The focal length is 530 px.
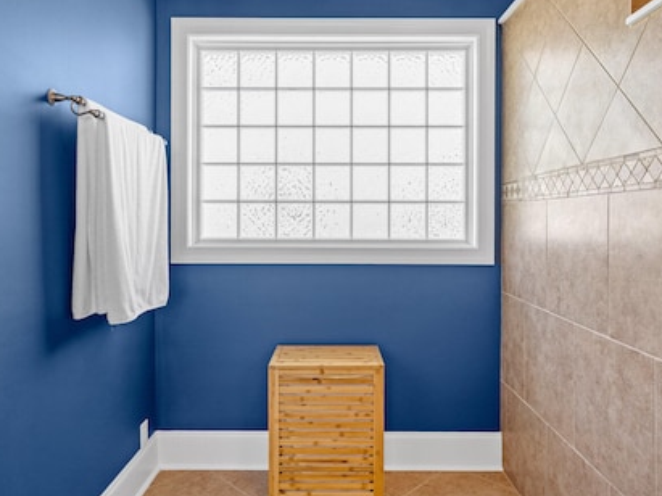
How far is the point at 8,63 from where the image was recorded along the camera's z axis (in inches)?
54.4

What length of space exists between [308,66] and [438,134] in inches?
30.4

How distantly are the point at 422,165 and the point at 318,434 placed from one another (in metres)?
1.43

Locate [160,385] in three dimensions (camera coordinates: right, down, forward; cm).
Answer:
(-87, 69, 271)

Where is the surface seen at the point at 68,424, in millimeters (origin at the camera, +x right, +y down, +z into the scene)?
(-874, 585, 1774)

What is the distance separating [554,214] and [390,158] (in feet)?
3.24

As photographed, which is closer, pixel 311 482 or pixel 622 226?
pixel 622 226

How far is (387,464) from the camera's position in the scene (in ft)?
8.90

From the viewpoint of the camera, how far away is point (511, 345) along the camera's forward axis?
256cm

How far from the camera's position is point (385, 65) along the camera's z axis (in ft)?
9.10

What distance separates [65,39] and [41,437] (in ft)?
4.12

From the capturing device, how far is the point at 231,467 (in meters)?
2.70

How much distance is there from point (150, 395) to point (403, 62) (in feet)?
6.98

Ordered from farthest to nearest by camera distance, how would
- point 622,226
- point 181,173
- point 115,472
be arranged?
point 181,173, point 115,472, point 622,226

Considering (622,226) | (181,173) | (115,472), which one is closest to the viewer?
(622,226)

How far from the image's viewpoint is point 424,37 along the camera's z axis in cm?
267

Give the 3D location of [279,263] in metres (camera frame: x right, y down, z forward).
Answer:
(-0.26, 0.07, 2.69)

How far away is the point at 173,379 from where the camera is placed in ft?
8.88

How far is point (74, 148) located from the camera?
1.77 meters

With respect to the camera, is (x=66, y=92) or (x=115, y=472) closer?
(x=66, y=92)

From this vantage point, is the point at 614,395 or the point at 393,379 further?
the point at 393,379

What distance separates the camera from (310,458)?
2.33m

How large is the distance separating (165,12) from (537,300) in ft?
7.33
